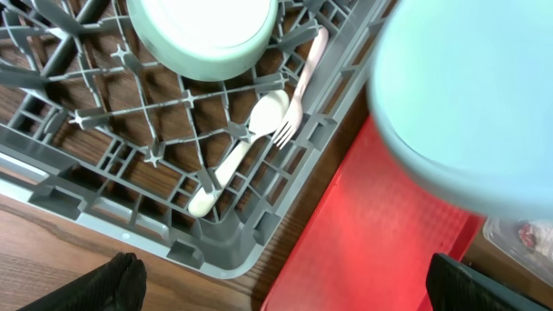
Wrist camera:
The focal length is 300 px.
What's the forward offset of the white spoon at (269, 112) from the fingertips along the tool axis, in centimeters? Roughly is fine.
22
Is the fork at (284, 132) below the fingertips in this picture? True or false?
False
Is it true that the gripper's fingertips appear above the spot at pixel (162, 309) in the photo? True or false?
True
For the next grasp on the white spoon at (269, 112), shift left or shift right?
left
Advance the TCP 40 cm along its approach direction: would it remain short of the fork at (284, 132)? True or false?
False
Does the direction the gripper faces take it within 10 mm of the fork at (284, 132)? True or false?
False
